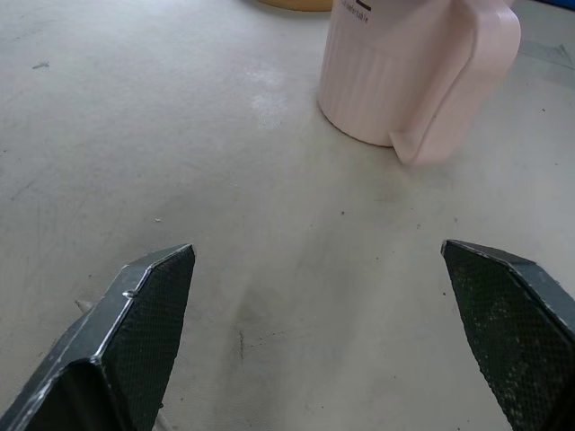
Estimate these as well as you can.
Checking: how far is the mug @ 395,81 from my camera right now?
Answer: 16.5 centimetres
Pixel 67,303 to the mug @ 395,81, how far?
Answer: 16.6 centimetres
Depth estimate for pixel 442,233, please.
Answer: 15.7 centimetres
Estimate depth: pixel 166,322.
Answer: 7.9 centimetres
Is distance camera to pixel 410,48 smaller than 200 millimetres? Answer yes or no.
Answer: Yes
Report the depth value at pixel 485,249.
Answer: 8.7 centimetres
